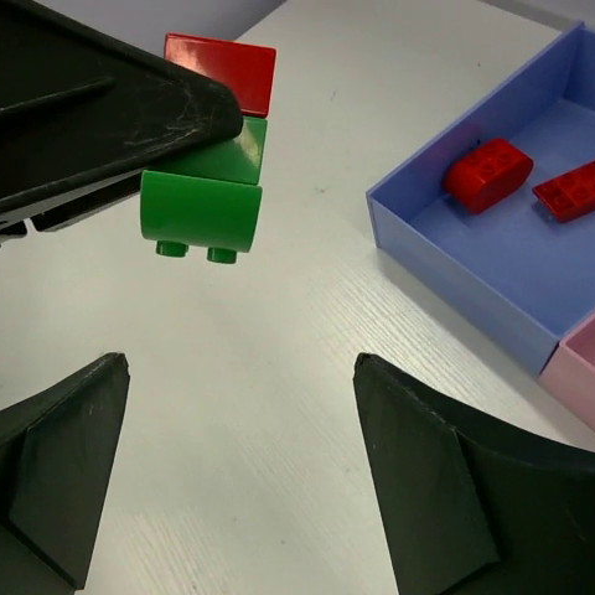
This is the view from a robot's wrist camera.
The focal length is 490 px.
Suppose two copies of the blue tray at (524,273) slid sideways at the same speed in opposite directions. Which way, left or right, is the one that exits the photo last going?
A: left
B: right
A
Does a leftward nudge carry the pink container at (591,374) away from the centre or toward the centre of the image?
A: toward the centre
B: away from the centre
A
